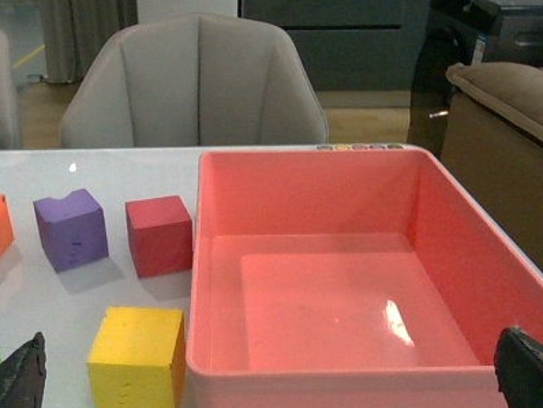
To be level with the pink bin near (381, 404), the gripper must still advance 14.8 centimeters.
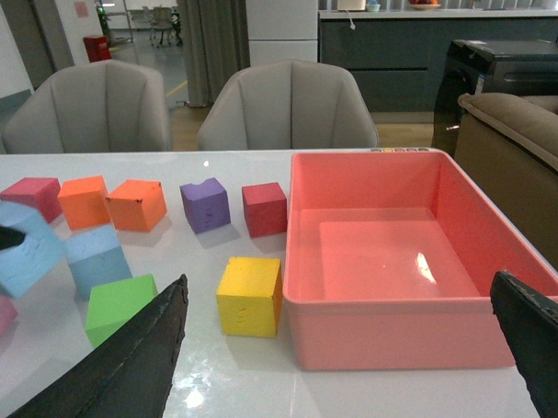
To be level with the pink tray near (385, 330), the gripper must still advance 14.9 centimeters.
